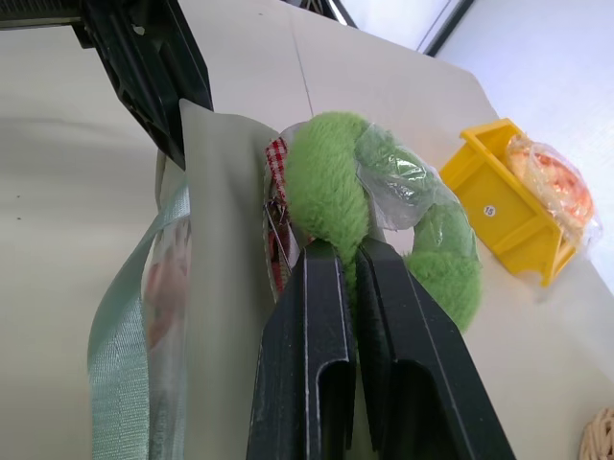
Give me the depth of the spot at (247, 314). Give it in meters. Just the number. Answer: 0.10
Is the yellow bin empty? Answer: No, there is a plastic-wrapped item in it.
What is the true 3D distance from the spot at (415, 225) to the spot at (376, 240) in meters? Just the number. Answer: 0.02
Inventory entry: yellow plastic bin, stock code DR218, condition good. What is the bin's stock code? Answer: DR218
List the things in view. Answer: Black gripper, fuzzy green item, grey bag, yellow bin, plastic-wrapped item, table
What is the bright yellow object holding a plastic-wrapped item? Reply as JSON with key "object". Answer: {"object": "plastic bin"}
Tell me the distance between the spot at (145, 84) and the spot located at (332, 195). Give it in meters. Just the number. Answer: 0.08
